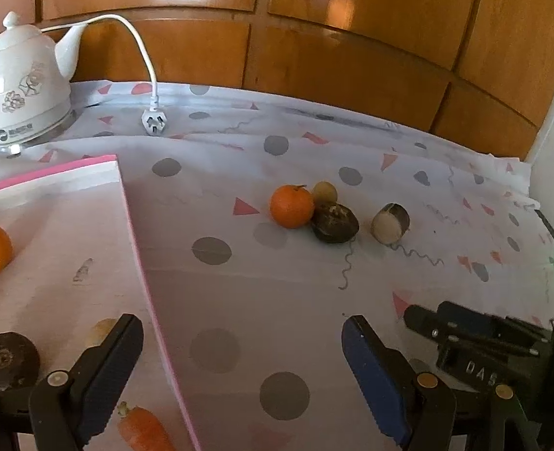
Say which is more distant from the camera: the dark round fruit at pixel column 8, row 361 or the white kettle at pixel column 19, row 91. The white kettle.
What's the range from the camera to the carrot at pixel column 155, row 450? ~0.100 meters.
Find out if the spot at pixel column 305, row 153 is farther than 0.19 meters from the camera Yes.
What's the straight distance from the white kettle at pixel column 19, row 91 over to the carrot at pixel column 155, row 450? ~0.392 meters.
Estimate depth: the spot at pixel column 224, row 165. ~0.306 meters.
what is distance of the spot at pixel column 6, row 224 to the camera ~0.183 meters.
